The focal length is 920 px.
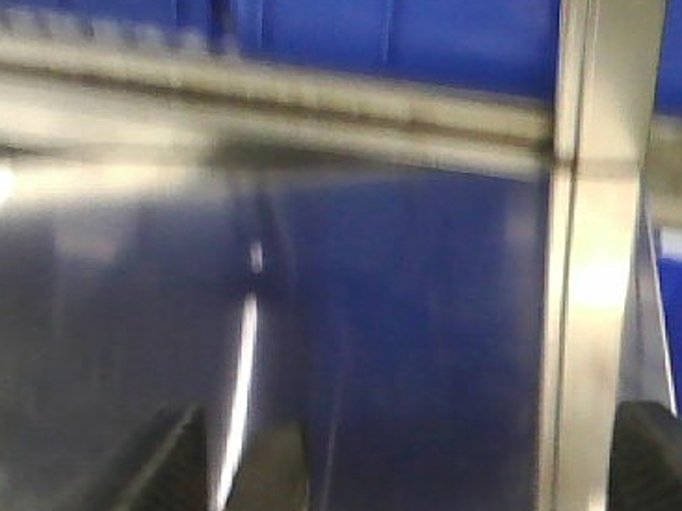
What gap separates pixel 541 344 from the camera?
1.638 ft

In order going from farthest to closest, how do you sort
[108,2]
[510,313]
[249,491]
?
[108,2], [510,313], [249,491]

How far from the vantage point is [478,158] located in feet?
2.228

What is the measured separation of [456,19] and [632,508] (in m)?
0.642

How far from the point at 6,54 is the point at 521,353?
1.582 ft

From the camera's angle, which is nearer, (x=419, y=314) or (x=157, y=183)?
(x=419, y=314)

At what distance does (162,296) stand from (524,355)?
221 millimetres

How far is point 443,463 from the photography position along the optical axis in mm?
437

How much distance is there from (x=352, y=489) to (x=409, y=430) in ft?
0.150

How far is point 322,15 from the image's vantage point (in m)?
0.729

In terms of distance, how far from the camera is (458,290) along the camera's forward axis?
1.799ft

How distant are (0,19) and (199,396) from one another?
414 millimetres

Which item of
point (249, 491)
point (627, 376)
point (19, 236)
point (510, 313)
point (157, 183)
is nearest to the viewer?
point (249, 491)

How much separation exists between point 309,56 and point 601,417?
418 millimetres

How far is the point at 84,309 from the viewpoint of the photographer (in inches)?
22.09

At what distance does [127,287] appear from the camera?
576 mm

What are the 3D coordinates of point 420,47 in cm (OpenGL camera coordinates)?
(6.4, 16.7, -72.8)

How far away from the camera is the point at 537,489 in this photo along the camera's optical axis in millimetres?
417

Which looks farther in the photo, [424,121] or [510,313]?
[424,121]

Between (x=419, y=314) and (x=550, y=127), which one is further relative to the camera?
(x=550, y=127)

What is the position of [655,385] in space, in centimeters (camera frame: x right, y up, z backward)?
(16.2, -6.7, -46.5)

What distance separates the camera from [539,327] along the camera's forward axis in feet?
1.677

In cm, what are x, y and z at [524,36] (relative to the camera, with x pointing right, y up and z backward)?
(14.3, 17.1, -70.6)
